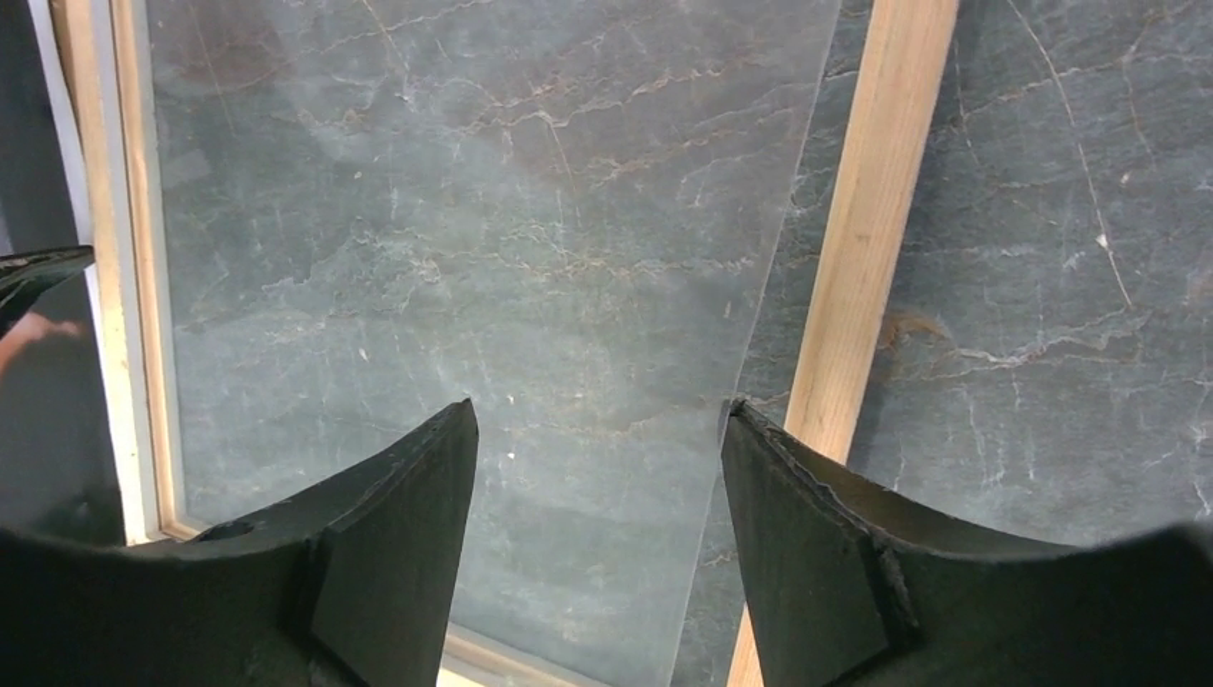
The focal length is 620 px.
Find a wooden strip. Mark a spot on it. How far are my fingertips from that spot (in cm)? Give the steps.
Where the fingertips would meet: pixel (596, 415), depth: about 15.0 cm
Wooden strip: pixel (911, 27), depth: about 16.6 cm
Forward = object depth - fingertip depth = 16.6 - 15.0 = 1.6 cm
Right of the fingertips: about 8.5 cm
Down from the fingertips: about -10.3 cm
Distance = sqrt(forward^2 + right^2 + down^2) = sqrt(1.6^2 + 8.5^2 + (-10.3)^2) = 13.4 cm
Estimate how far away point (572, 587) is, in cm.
25.4
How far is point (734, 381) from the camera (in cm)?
21.2
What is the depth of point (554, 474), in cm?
24.6
